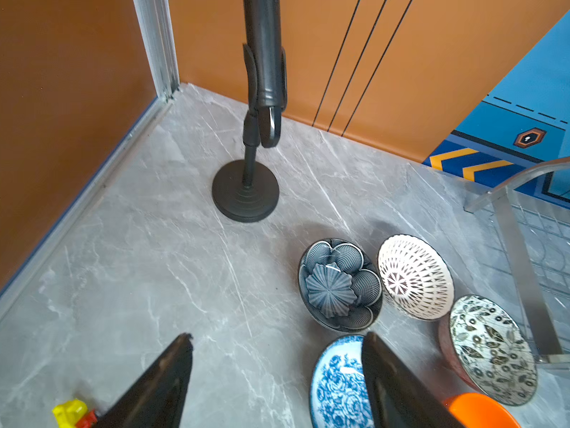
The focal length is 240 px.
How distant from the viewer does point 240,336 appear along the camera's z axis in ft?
1.004

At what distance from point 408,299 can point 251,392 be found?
0.819ft

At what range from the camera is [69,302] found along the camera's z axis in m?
0.282

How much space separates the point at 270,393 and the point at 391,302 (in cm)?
21.0

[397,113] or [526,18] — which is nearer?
[526,18]

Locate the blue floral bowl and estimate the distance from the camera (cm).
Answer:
(336, 385), 29.6 cm

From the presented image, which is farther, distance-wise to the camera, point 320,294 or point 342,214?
point 342,214

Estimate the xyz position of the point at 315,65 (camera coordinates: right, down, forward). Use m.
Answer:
(0.057, -0.265, 0.454)

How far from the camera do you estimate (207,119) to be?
0.469m

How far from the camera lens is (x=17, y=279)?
0.921ft

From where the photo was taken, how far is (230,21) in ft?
1.385

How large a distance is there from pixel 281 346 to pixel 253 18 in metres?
0.336

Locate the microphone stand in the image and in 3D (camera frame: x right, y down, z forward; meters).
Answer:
(245, 196), at (-0.063, -0.026, 0.382)

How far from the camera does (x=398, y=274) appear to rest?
0.386 meters

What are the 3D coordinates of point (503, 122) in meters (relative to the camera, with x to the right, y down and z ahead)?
(0.422, -0.165, 0.470)

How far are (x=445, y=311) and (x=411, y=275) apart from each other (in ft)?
0.230

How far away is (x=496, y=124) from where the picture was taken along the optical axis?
1.563 ft

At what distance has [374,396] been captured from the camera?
87mm

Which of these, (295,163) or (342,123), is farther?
(342,123)
